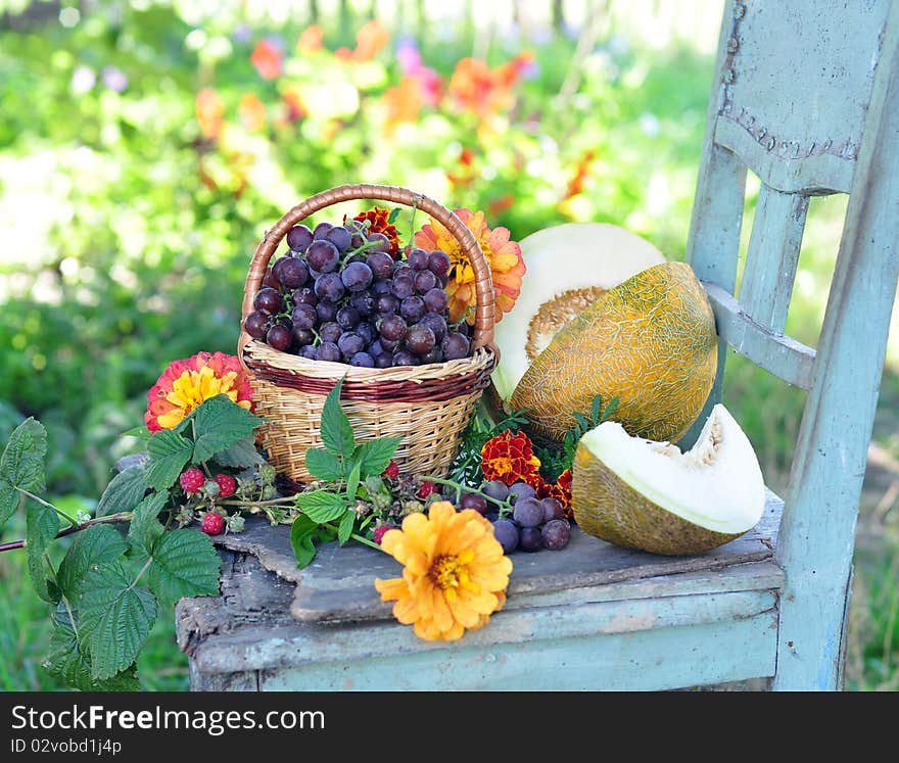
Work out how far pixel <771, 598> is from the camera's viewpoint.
1044mm

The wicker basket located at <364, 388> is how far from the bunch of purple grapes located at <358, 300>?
65mm

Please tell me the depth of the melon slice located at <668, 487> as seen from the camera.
991mm

